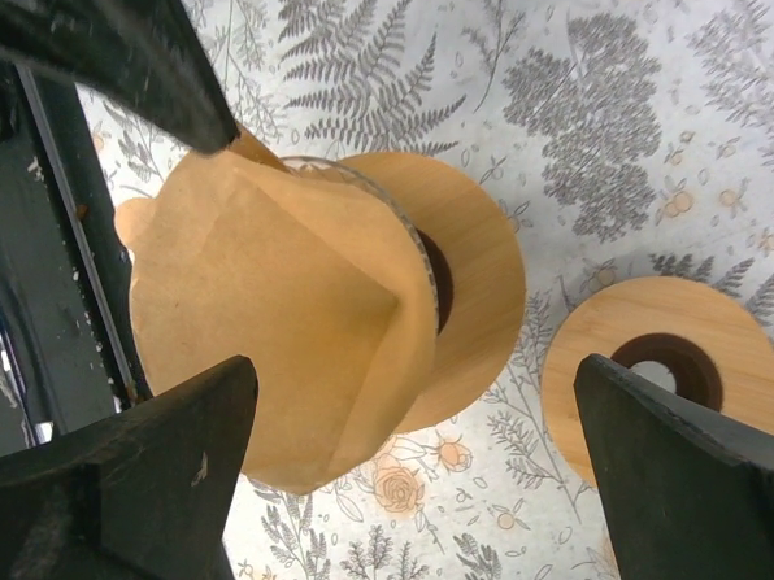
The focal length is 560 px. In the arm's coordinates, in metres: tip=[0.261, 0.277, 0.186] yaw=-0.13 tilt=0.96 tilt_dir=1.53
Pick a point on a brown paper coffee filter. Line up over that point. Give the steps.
Brown paper coffee filter: pixel (281, 279)
Going straight down, the gripper lands at: (419, 365)
Error right in the image ≈ -0.057 m
Error up in the image ≈ 0.030 m
Image right, in the arm's axes = (cos(yaw), sin(yaw)) = (cos(-0.13), sin(-0.13)) = (0.992, -0.130)
Image up, in the arm's axes = (-sin(yaw), cos(yaw)) = (0.130, 0.992)
Move = error right * image right + error up * image up = -0.057 * (0.992, -0.130) + 0.030 * (0.130, 0.992) = (-0.053, 0.037) m
New position = tip + move = (0.261, 0.277) + (-0.053, 0.037) = (0.208, 0.314) m
Length of the move = sqrt((-0.053)^2 + 0.037^2) = 0.065 m
Lined up to begin with (within 0.02 m)? 0.065 >= 0.02, so no
